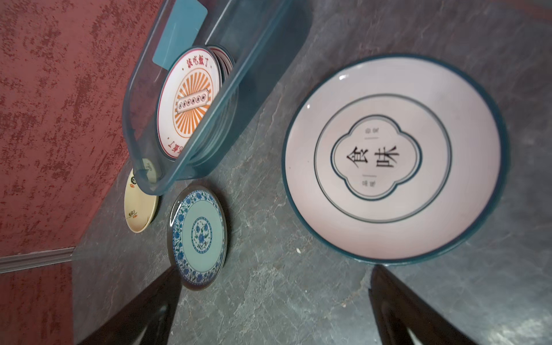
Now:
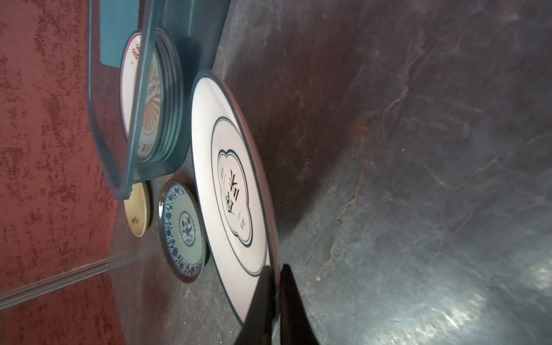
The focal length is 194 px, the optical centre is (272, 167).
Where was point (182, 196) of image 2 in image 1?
[204, 202]
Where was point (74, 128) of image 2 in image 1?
[96, 109]
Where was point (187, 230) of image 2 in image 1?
[201, 237]
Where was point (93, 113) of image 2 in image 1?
[128, 103]
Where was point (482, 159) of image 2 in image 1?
[500, 232]
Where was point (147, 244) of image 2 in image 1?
[141, 241]
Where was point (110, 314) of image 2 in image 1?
[62, 311]
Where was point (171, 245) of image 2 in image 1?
[177, 248]
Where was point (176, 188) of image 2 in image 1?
[199, 193]
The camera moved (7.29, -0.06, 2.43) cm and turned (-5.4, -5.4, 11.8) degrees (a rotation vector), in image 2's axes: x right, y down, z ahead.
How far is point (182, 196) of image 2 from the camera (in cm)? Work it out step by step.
Same point in image 1: (204, 202)
Lens distortion: small
Corrected for the turn = (204, 202) rotated by (5.4, 5.4, -11.8) degrees = (231, 194)
Shift in x = 231 - 182 = 49 px
Pixels from centre = 231 - 272 = -41 px
Depth = (focal length × move right - pixels from centre × move ahead) / shift = (194 × 7.29 - (-41) × 2.43) / 49 = (1414.26 - (-99.63)) / 49 = 1513.89 / 49 = 30.9 cm
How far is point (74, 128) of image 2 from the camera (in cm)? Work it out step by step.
Same point in image 1: (96, 109)
Lens distortion: small
Corrected for the turn = (96, 109) rotated by (5.4, 5.4, -11.8) degrees = (114, 128)
Shift in x = 114 - 74 = 40 px
Pixels from centre = 114 - 272 = -158 px
Depth = (focal length × move right - pixels from centre × move ahead) / shift = (194 × 7.29 - (-158) × 2.43) / 40 = (1414.26 - (-383.94)) / 40 = 1798.2 / 40 = 45.0 cm
